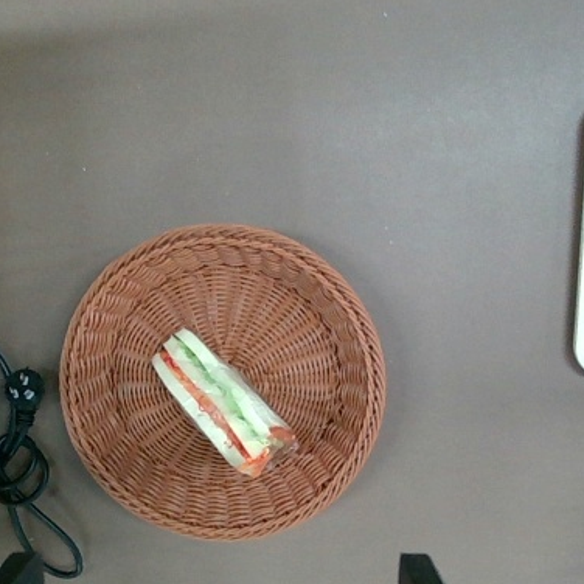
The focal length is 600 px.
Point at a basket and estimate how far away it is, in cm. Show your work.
Position in the image: (278, 314)
Endpoints: (61, 382), (384, 382)
Apparent size = 384 - 61 = 323 px
Actual size ≈ 29.1 cm
Depth = focal length × actual size / apparent size = 600 × 29.1 / 323 = 54.1 cm
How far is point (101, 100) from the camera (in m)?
0.54
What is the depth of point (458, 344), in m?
0.59
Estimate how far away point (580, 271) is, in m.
0.57
